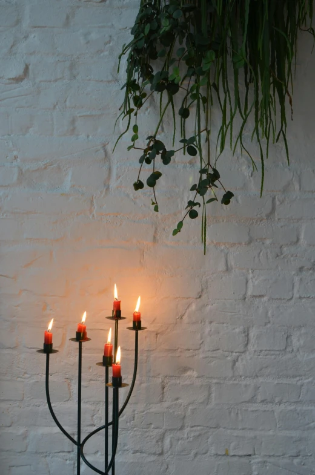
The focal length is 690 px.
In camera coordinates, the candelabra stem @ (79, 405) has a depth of 6.1 ft.
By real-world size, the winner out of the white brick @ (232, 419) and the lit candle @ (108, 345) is the white brick.
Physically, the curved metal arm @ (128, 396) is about 1.3 ft in length.
